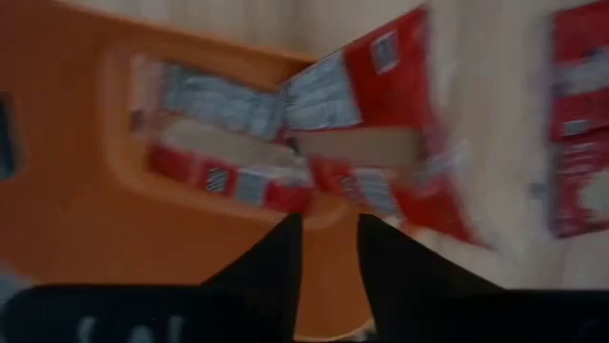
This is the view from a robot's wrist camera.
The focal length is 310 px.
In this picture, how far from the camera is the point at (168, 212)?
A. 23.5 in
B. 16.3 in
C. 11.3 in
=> C.
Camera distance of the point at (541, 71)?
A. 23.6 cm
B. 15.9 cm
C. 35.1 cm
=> A.
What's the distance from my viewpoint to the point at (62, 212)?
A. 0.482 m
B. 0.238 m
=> B.
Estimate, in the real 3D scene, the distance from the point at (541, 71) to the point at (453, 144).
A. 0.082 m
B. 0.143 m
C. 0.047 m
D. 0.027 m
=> A.
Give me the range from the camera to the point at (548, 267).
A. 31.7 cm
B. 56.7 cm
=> A.
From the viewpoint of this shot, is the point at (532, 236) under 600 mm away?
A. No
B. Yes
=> B.
